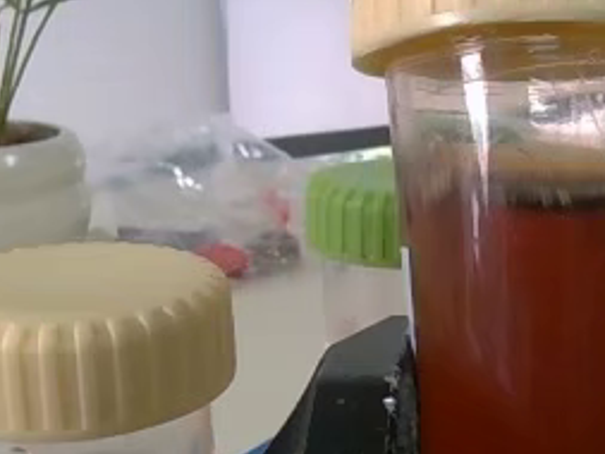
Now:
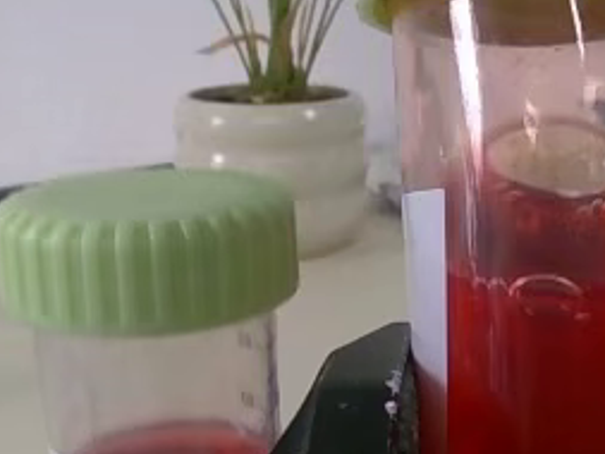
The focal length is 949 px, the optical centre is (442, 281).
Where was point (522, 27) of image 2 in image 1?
moved
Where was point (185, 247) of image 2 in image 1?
moved
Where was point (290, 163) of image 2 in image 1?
out of view
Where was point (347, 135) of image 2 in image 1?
[61, 180]
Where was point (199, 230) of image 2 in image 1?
moved
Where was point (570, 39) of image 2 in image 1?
moved
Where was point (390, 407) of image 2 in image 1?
on the gripper
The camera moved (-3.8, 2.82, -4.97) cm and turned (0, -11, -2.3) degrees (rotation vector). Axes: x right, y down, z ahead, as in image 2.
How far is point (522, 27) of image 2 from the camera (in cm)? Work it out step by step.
Same point in image 1: it moved, so can't triangulate
Estimated depth ≈ 7.5 cm
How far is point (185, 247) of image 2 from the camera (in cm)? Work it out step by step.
Same point in image 1: it moved, so can't triangulate
Estimated depth ≈ 10.4 cm
